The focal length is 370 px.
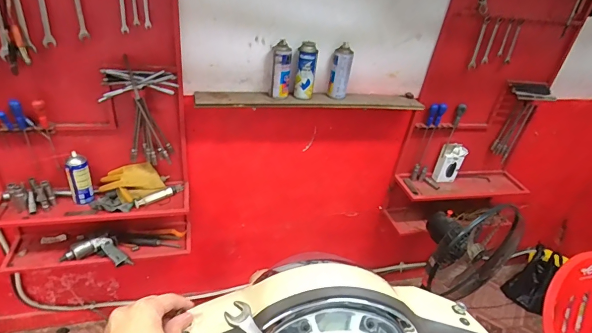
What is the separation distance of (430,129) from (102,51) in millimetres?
1183

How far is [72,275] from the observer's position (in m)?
1.471

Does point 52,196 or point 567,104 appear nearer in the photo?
point 52,196

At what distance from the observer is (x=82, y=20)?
3.232 ft

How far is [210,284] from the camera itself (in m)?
1.652

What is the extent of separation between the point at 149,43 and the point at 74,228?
71.5 centimetres

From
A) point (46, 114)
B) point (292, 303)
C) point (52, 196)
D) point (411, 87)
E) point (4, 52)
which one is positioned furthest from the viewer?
point (411, 87)

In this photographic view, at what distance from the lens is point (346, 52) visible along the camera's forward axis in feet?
3.926

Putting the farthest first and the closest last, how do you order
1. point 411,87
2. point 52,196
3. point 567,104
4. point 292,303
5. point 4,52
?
point 567,104 > point 411,87 > point 52,196 > point 4,52 > point 292,303

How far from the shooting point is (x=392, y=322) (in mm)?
475

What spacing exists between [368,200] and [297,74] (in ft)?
2.351

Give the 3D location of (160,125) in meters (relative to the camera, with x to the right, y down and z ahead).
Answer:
(-0.449, -0.134, 1.237)

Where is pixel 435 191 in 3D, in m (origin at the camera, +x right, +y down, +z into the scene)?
(0.585, 0.103, 1.571)

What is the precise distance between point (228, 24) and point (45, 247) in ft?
3.282

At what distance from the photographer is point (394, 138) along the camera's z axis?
1.477 meters

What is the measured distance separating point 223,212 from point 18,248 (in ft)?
2.286

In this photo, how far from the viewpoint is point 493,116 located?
1552 millimetres

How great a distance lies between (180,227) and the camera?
141.5 centimetres

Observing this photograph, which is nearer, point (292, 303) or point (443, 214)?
point (292, 303)

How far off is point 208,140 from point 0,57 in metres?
0.611

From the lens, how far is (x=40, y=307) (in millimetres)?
1496

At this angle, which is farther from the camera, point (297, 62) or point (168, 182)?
point (168, 182)

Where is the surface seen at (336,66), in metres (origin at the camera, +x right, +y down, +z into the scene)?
(0.132, -0.324, 1.219)
